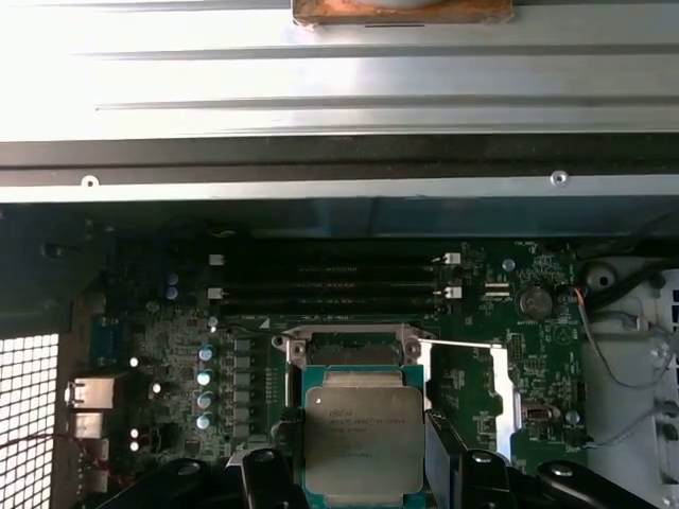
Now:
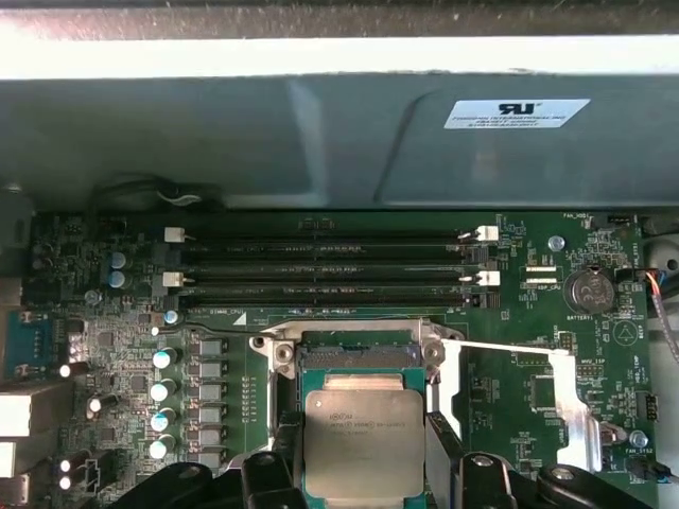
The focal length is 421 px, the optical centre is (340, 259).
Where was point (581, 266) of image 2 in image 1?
[528, 283]
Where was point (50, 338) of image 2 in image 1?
[120, 337]
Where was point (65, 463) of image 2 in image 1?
[134, 431]
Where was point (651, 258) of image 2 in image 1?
[588, 275]
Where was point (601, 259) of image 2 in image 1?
[544, 277]
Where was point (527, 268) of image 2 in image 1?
[486, 284]
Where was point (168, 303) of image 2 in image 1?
[211, 311]
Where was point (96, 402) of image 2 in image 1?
[157, 385]
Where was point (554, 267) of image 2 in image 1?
[507, 283]
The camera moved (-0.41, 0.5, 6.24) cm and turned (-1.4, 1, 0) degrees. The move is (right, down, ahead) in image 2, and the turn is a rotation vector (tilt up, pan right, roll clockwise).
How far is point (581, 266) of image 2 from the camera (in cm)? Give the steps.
Match in image 1: (528, 283)
Lens distortion: small
Without the rotation = (528, 283) rotated by (1.4, -1, 0) degrees = (519, 273)
Disparity in x = 519 − 581 = -62 px
Pixels from centre = 519 − 340 = 179 px
Depth = (focal length × move right − pixels from centre × move ahead) ÷ disparity = (421 × (-0.41) − 179 × 6.24) ÷ (-62) = (-172.61 − 1116.96) ÷ (-62) = -1289.57 ÷ (-62) = 20.8 cm
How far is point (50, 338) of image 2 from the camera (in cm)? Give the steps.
Match in image 1: (120, 337)
Lens distortion: small
Without the rotation = (120, 337) rotated by (1.4, -1, 0) degrees = (112, 327)
Disparity in x = 112 − 50 = 62 px
Pixels from centre = 112 − 340 = -228 px
Depth = (focal length × move right − pixels from centre × move ahead) ÷ disparity = (421 × (-0.41) − (-228) × 6.24) ÷ 62 = (-172.61 − (-1422.72)) ÷ 62 = 1250.11 ÷ 62 = 20.2 cm
